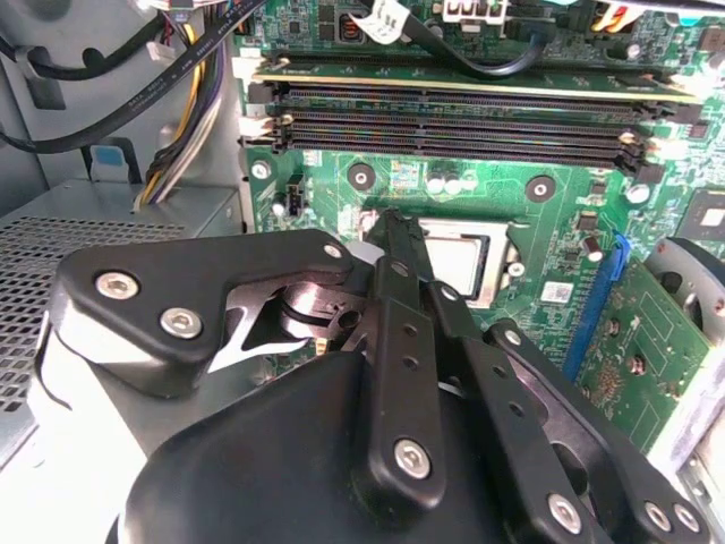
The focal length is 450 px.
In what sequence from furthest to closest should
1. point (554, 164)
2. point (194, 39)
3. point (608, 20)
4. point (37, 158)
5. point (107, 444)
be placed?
point (37, 158)
point (554, 164)
point (194, 39)
point (608, 20)
point (107, 444)

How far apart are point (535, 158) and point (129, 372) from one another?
0.160m

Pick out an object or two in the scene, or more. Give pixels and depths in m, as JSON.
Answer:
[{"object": "cpu", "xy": [463, 258], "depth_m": 0.203}]

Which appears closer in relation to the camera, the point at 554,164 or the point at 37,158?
the point at 554,164

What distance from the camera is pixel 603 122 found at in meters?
0.169

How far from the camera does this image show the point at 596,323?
0.686 ft

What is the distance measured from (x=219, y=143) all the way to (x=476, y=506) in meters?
0.182

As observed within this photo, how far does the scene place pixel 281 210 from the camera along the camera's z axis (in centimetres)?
19.3

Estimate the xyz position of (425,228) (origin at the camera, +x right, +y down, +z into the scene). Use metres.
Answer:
(0.028, -0.018, 0.198)

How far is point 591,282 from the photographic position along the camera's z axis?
0.686 ft

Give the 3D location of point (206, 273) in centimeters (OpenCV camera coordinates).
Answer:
(-3.0, 0.1, 8.6)

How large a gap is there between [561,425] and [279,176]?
0.148 m

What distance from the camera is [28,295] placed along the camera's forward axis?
144 mm

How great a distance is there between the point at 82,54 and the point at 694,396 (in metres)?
0.267

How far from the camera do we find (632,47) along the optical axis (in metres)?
0.146

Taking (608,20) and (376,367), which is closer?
(376,367)

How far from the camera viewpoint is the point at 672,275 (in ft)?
0.527

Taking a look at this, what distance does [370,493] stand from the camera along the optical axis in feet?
0.200
